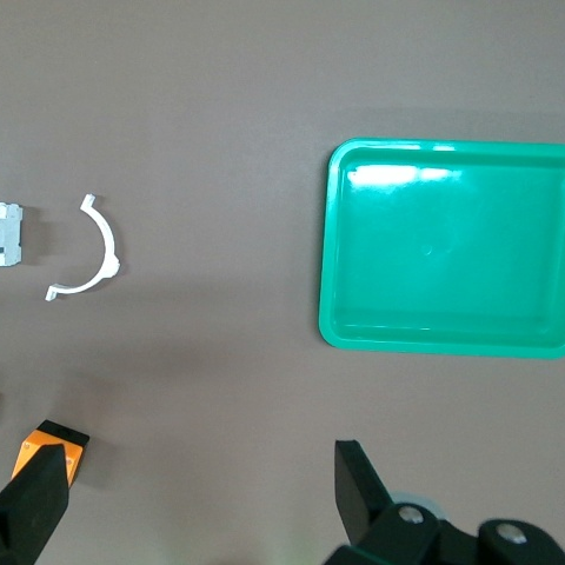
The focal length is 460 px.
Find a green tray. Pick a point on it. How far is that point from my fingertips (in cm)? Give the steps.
Where the fingertips would meet: pixel (201, 450), depth ≈ 16.4 cm
Green tray: pixel (459, 246), depth ≈ 58.6 cm
Forward = object depth - fingertip depth = 58.6 - 16.4 = 42.2 cm
Right of the fingertips ≈ 30.6 cm
Down from the fingertips ≈ -10.9 cm
Total distance = √(forward² + right² + down²) = √(42.2² + 30.6² + (-10.9)²) = 53.3 cm
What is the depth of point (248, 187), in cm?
59.0
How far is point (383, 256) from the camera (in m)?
0.593
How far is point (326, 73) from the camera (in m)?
0.563
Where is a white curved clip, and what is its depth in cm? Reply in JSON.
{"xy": [108, 267], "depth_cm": 59.5}
